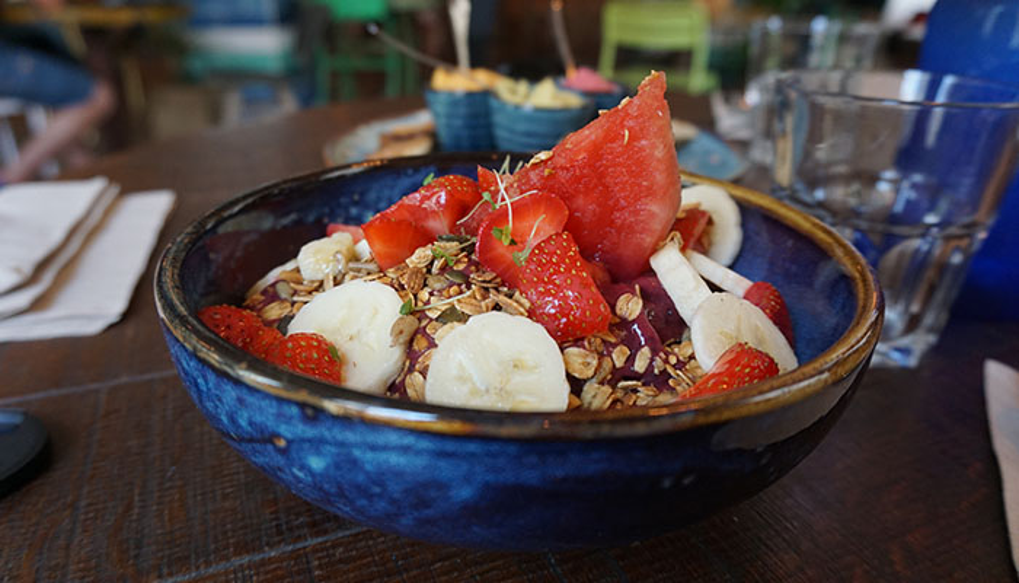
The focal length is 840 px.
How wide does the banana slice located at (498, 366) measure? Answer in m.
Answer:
~0.031m
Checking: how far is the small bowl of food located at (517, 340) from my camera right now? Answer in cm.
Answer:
~19.4cm
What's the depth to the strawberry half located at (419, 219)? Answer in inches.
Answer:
~9.2in
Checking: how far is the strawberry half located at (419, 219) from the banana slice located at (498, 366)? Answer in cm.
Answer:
~6.2cm
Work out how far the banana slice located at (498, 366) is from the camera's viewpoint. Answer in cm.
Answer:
~18.9cm
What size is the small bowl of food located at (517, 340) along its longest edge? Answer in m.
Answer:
~0.173m
